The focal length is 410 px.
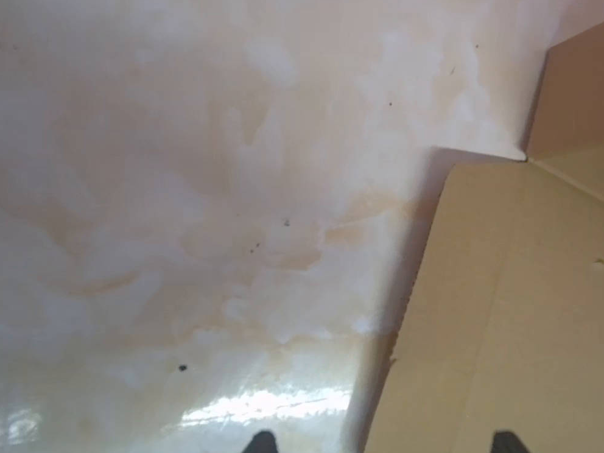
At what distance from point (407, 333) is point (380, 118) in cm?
7.9

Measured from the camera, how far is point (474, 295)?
163mm

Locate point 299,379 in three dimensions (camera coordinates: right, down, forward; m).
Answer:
(0.001, 0.051, 0.151)

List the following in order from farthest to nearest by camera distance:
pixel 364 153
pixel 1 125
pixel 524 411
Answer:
pixel 524 411
pixel 364 153
pixel 1 125

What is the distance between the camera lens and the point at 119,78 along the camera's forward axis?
0.433ft

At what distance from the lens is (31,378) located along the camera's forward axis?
0.436ft

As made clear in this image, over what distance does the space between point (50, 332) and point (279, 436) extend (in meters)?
0.077

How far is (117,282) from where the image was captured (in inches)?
5.35

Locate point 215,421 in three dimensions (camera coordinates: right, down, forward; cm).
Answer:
(-2.7, 6.1, 14.5)

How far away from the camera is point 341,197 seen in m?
0.150

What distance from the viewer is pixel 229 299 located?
14.4 cm

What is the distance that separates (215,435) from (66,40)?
12.0cm

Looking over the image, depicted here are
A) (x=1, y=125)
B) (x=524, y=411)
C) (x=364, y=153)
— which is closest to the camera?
(x=1, y=125)

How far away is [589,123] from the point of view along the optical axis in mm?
140

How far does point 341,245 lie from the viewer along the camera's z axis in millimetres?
151

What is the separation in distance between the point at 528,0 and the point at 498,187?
0.079 meters

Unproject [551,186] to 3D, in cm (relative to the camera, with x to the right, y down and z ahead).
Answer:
(11.6, -1.7, 17.1)

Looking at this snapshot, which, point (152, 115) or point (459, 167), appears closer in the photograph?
point (152, 115)

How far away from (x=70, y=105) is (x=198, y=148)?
0.034 meters

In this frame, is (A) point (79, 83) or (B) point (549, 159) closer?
(A) point (79, 83)

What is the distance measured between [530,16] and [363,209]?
4.42 inches

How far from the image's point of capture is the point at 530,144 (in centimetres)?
16.5

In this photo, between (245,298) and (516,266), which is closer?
(245,298)
